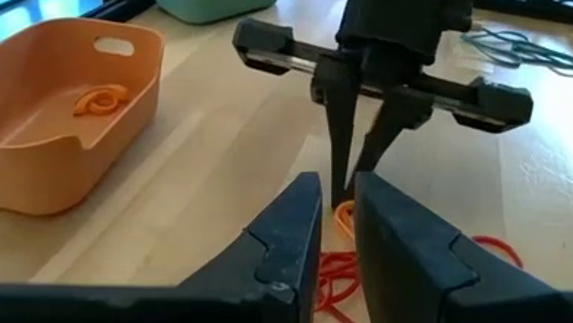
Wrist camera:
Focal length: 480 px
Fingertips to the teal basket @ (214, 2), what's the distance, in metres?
Approximately 0.421 metres.
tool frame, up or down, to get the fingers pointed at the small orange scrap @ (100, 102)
To aim directly at the small orange scrap @ (100, 102), the end effector must shift, in its own frame, down.
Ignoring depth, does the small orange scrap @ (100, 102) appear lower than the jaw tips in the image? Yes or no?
No.
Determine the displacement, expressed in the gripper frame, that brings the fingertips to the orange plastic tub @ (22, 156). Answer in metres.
It's 0.142 metres to the left, 0.045 metres down and 0.115 metres forward.
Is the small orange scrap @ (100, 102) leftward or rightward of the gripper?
The small orange scrap @ (100, 102)? left.
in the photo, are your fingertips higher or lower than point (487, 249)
In the photo, the fingertips appear higher than point (487, 249).
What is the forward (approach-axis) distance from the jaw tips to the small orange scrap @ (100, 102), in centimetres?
I'd say 24.1 centimetres.
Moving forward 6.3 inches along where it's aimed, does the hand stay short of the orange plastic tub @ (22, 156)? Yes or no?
No
